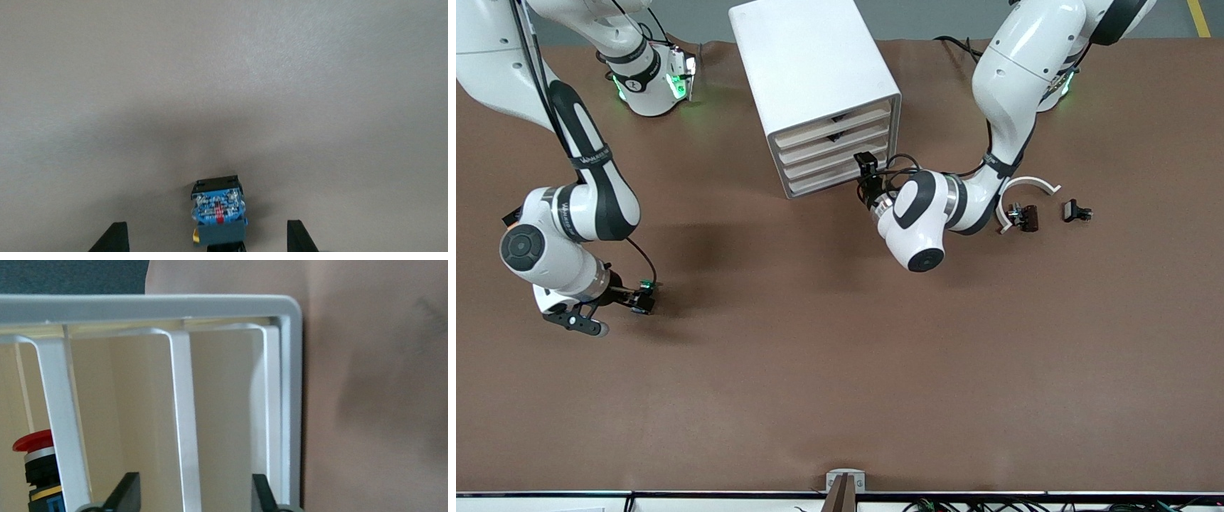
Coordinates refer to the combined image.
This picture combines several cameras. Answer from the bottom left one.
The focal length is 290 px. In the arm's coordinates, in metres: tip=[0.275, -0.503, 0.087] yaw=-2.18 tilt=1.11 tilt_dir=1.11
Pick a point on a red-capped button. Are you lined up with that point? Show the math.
Red-capped button: at (34, 452)
Going straight down, the gripper lands at: (314, 460)
Gap right in the picture ≈ -0.071 m
Gap up in the picture ≈ 0.018 m
Picture right, in the arm's axes = (cos(yaw), sin(yaw)) = (cos(-2.18), sin(-2.18)) = (-0.572, -0.820)
Picture up, in the arm's axes = (-sin(yaw), cos(yaw)) = (0.820, -0.572)
Move = gap right · picture right + gap up · picture up = -0.071 · (-0.572, -0.820) + 0.018 · (0.820, -0.572) = (0.055, 0.048) m
New position = tip + move = (0.275, -0.503) + (0.055, 0.048) = (0.330, -0.455) m
Distance to move = √(0.055² + 0.048²) = 0.073 m
Lined up (within 0.02 m)? 0.073 ≥ 0.02, so no
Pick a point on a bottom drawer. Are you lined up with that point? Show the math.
Bottom drawer: at (228, 422)
Going straight down, the gripper lands at: (314, 460)
Gap right in the picture ≈ -0.062 m
Gap up in the picture ≈ 0.017 m
Picture right, in the arm's axes = (cos(yaw), sin(yaw)) = (cos(-2.18), sin(-2.18)) = (-0.572, -0.820)
Picture up, in the arm's axes = (-sin(yaw), cos(yaw)) = (0.820, -0.572)
Move = gap right · picture right + gap up · picture up = -0.062 · (-0.572, -0.820) + 0.017 · (0.820, -0.572) = (0.049, 0.041) m
New position = tip + move = (0.275, -0.503) + (0.049, 0.041) = (0.324, -0.462) m
Distance to move = √(0.049² + 0.041²) = 0.064 m
Lined up (within 0.02 m)? 0.064 ≥ 0.02, so no
